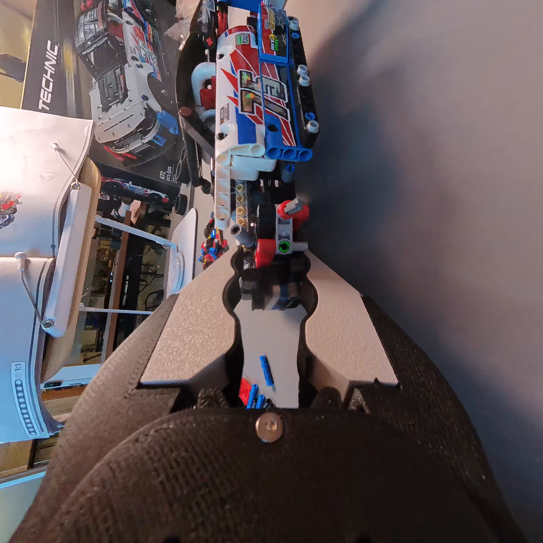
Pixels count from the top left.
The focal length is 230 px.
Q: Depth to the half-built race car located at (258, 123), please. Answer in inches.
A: roughly 4.3 inches
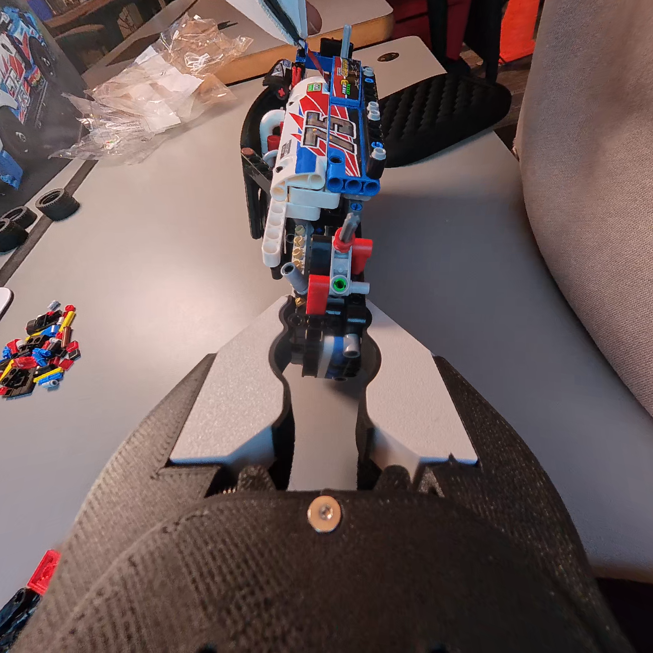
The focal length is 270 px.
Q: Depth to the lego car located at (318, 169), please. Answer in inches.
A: roughly 4.5 inches
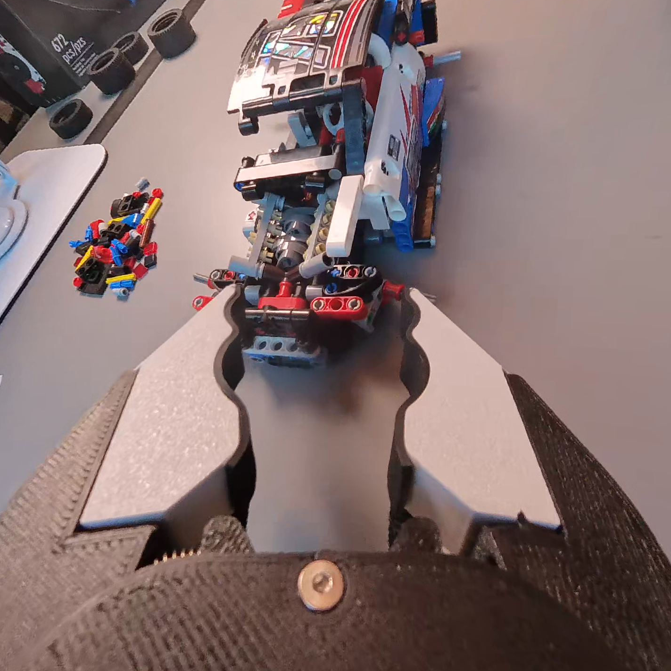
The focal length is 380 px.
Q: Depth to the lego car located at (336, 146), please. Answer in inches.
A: roughly 6.4 inches
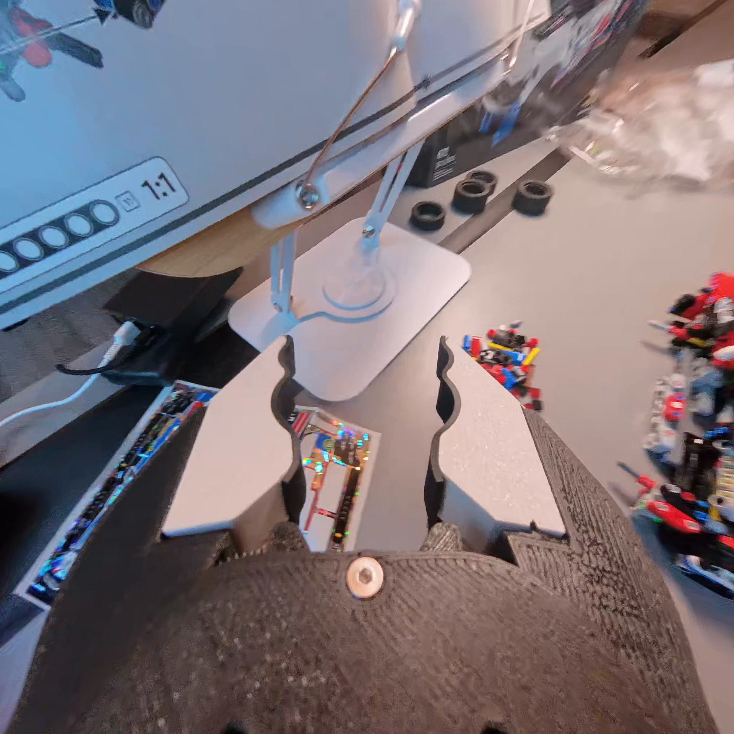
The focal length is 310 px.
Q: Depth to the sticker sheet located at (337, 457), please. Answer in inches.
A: roughly 9.2 inches
